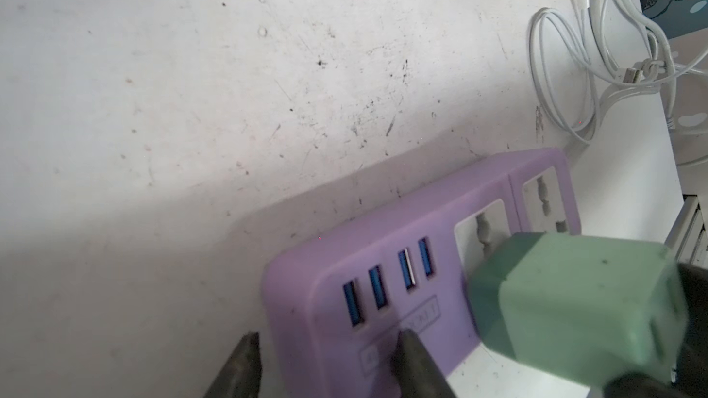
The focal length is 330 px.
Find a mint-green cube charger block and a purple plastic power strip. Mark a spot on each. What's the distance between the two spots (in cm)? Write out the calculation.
Mint-green cube charger block: at (579, 304), depth ≈ 8.6 cm
Purple plastic power strip: at (336, 330), depth ≈ 8.5 cm
Gap in the image plane ≈ 6.5 cm
Depth gap = 8.6 − 8.5 = 0.1 cm
Distance = √(gap in the image plane² + depth gap²) = √(6.5² + 0.1²) = 6.5 cm
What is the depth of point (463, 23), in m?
0.19
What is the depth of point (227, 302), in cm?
10.1
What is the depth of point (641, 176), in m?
0.35
